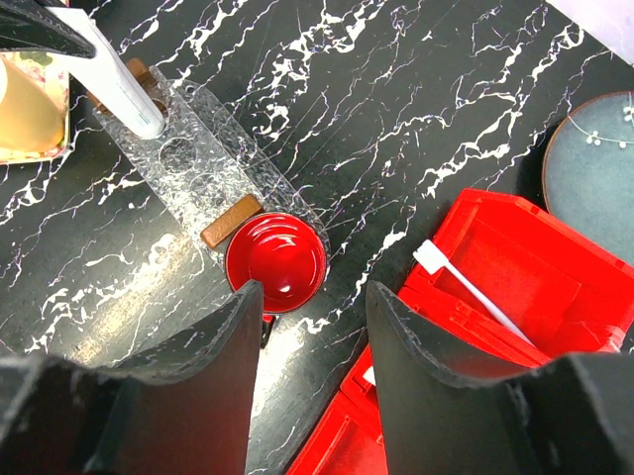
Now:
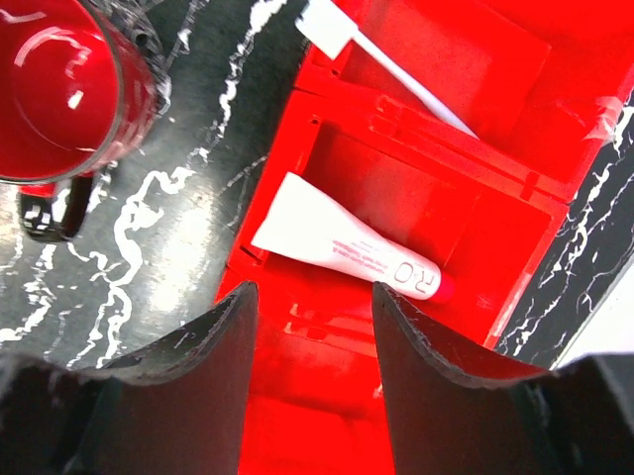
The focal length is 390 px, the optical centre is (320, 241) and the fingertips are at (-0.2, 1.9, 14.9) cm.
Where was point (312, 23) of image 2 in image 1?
[422, 255]
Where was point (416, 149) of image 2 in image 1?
[477, 336]
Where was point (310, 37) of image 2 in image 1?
[420, 261]
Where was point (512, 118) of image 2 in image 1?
[554, 327]
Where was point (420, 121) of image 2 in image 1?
[482, 320]
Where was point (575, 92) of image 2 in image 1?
[593, 318]
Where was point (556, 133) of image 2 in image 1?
[581, 344]
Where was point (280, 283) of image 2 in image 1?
[375, 409]
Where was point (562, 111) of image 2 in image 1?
[585, 329]
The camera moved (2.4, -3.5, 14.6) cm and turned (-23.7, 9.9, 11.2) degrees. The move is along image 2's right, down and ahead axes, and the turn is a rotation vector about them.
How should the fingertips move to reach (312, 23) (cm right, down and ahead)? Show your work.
Match in image 1: (422, 255)
Lens distortion: small
Corrected for the turn = (422, 255) rotated by (23.7, -9.9, -11.2) degrees = (342, 74)
Disparity in y = 74 − 23 = 51 px
Pixels from centre = 74 − 241 = -167 px
Depth = (focal length × move down − pixels from centre × move ahead) / disparity = (390 × (-3.5) − (-167) × 14.6) / 51 = (-1365 − (-2438.2)) / 51 = 1073.2 / 51 = 21.0 cm
Right of the camera ≈ -0.5 cm
Down from the camera ≈ -11.9 cm
From the fingertips = (right, down, depth) − fingertips = (-0.5, -11.9, 21.0) − (-0.2, 1.9, 14.9) = (-0.3, -13.8, 6.1) cm
Between the fingers? no
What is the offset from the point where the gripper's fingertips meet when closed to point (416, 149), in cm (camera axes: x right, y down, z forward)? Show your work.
Match in image 1: (477, 336)
Lens distortion: small, but the parallax is too slight for a reliable depth
Depth by eye ≈ 20.9 cm
Right of the camera = (x − centre x) × depth / focal length = (416 − 320) × 20.9 / 390 = 5.1 cm
Down from the camera = (y − centre y) × depth / focal length = (149 − 241) × 20.9 / 390 = -4.9 cm
From the fingertips = (right, down, depth) − fingertips = (5.1, -4.9, 20.9) − (-0.2, 1.9, 14.9) = (5.3, -6.8, 6.0) cm
Between the fingers? no
